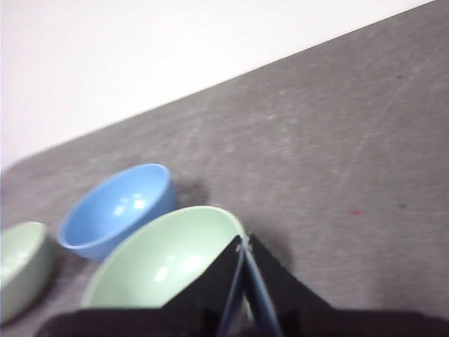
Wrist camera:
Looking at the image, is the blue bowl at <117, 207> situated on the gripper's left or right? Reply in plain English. The blue bowl at <117, 207>? left.
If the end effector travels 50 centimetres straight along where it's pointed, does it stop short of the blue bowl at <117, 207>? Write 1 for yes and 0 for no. 0
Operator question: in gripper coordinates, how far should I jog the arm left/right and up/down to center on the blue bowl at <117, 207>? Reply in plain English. Shift 16.6 centimetres to the left and 12.3 centimetres down.
